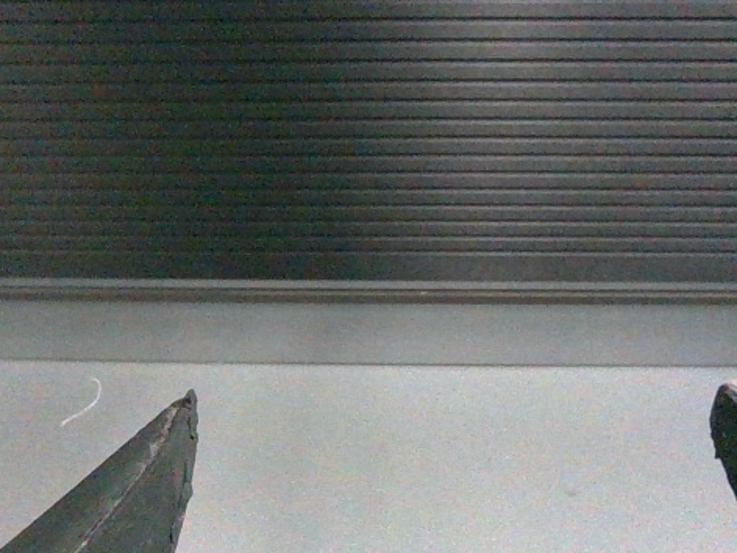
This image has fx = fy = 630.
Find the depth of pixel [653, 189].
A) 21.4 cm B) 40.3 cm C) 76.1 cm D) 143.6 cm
C
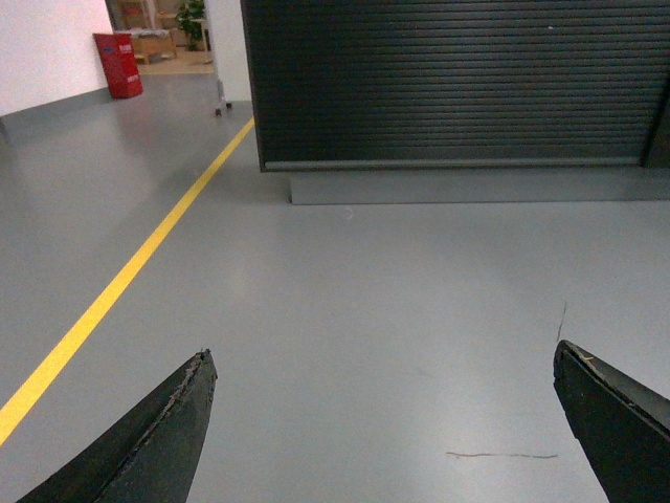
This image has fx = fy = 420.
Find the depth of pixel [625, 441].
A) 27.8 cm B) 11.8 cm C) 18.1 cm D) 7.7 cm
D
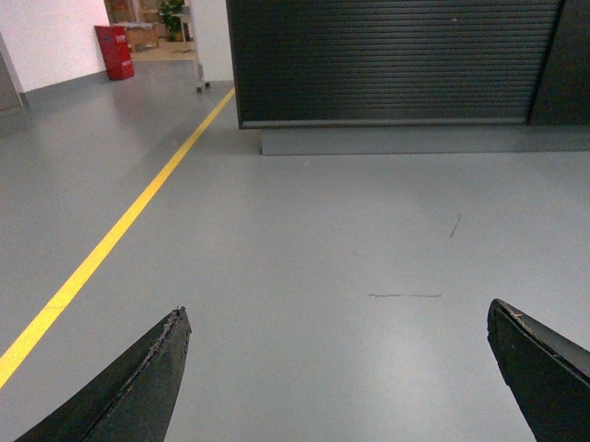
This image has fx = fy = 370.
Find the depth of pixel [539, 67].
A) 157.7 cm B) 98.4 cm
A
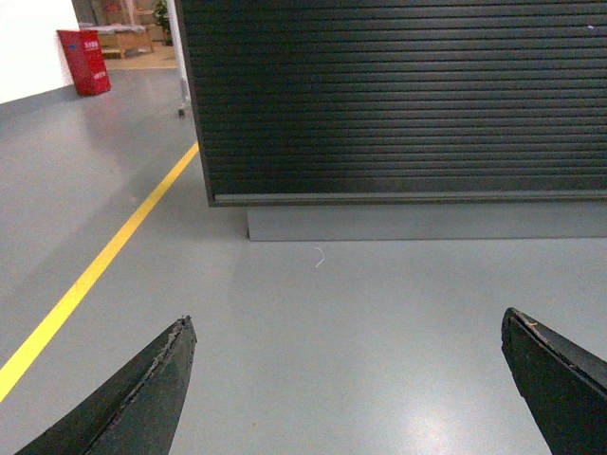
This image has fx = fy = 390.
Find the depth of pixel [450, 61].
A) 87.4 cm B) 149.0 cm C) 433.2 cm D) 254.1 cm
A
